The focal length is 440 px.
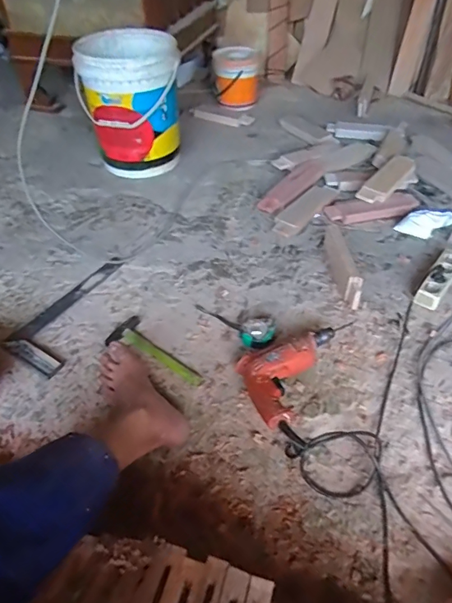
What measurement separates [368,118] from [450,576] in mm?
1582

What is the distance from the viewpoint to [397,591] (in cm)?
63.5

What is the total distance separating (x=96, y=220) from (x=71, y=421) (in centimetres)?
65.0

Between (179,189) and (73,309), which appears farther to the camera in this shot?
(179,189)

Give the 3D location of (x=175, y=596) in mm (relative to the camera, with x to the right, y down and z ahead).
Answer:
(-60, 348, 520)

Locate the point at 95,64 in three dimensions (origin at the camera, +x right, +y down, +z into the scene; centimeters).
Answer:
(-37.1, -67.5, 125.4)

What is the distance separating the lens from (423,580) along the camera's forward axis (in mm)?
644

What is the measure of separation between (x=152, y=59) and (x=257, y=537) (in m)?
1.20

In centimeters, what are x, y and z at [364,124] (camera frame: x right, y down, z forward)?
(52.6, -67.2, 167.7)

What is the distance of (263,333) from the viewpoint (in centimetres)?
92.9

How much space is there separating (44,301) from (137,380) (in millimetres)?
394

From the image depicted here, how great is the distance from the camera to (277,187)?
1389 millimetres

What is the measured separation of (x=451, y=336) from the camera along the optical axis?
95.3 cm

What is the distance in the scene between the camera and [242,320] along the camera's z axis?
3.255 feet

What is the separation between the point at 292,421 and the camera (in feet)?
2.71

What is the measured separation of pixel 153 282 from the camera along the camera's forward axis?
108.7 cm

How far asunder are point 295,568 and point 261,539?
64 millimetres

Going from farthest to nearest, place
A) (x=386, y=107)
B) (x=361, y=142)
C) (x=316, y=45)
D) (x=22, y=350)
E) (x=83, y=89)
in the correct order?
(x=316, y=45) > (x=386, y=107) > (x=361, y=142) > (x=83, y=89) > (x=22, y=350)

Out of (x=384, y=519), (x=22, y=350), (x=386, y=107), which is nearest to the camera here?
(x=384, y=519)

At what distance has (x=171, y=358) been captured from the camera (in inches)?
36.53

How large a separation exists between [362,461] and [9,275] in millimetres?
924

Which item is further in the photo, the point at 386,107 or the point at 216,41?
the point at 216,41

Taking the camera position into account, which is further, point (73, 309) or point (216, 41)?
point (216, 41)
